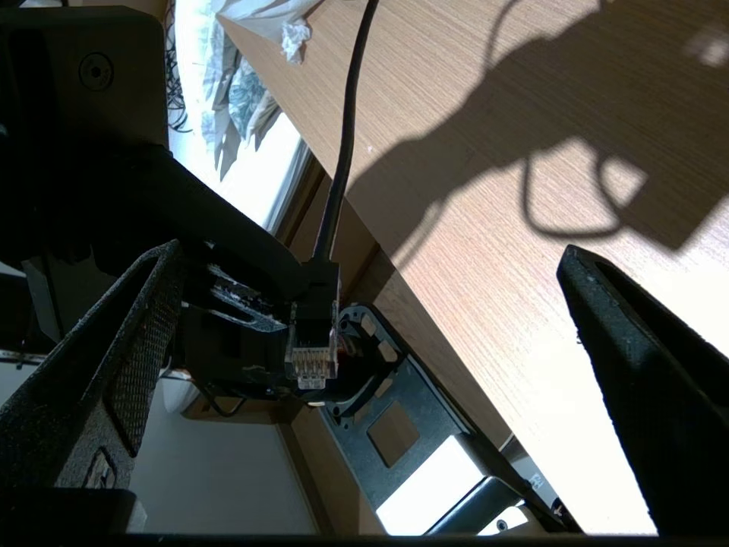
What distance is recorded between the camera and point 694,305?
279 mm

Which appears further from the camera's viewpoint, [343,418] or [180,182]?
[343,418]

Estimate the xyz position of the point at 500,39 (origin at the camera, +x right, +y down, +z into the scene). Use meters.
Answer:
(0.101, -0.176, 0.379)

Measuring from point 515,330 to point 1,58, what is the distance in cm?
31.7

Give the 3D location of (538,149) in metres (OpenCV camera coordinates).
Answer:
(0.121, -0.086, 0.355)

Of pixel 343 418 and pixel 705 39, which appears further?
pixel 343 418

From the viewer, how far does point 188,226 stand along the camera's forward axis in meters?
0.13

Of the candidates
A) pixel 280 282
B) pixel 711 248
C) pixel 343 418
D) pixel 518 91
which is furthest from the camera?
pixel 343 418

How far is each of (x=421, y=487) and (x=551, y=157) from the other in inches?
13.10

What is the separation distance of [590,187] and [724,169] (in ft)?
0.23

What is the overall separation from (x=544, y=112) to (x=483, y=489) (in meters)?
0.32

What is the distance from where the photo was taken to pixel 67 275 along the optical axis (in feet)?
0.50

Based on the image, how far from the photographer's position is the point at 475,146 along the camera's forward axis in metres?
0.40

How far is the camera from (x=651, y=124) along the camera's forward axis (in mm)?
297

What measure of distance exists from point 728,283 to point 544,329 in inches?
4.03

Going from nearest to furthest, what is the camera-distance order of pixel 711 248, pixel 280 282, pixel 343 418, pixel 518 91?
pixel 280 282, pixel 711 248, pixel 518 91, pixel 343 418

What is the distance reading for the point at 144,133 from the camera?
15.4 cm

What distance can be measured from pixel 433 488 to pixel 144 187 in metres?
0.44

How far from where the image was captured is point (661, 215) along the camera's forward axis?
292mm

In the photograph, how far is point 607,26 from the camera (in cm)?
31.6

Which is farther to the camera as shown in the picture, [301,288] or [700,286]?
[700,286]

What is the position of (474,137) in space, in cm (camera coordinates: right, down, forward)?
(8.6, -10.7, 39.9)

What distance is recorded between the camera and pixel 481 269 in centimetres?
38.6
